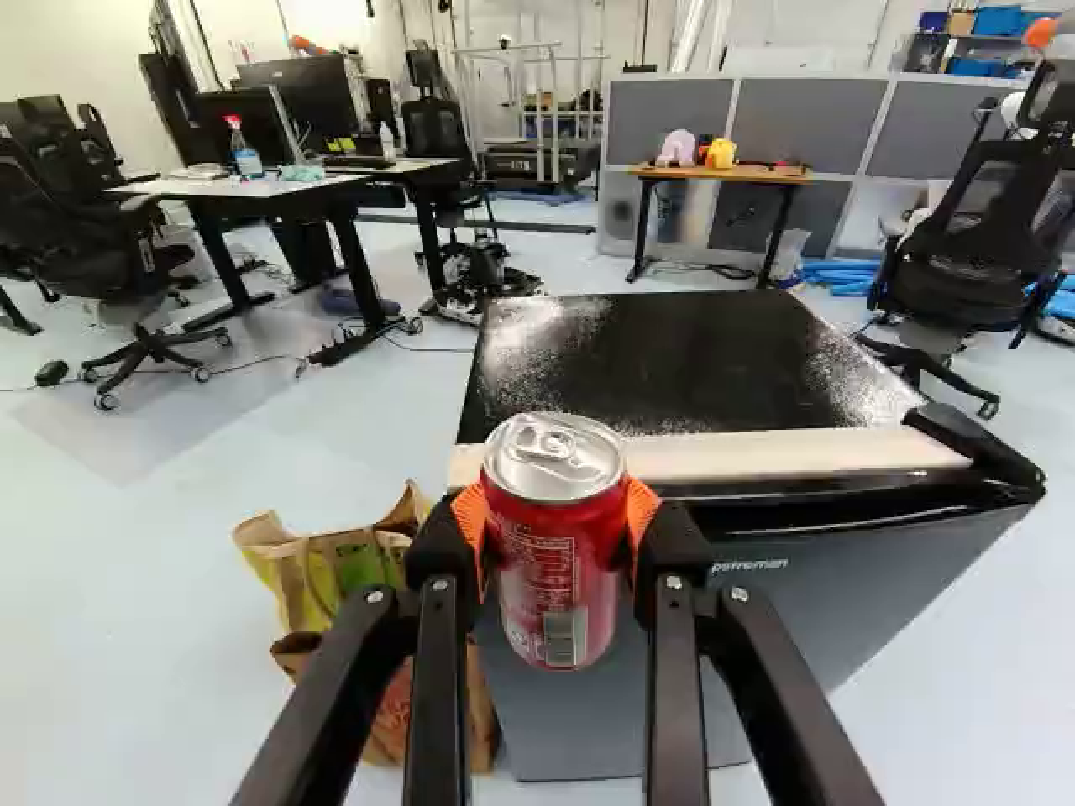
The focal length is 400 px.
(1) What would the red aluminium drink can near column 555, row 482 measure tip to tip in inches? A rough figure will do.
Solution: About 5 inches
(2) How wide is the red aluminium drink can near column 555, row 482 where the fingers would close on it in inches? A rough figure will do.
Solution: About 2 inches
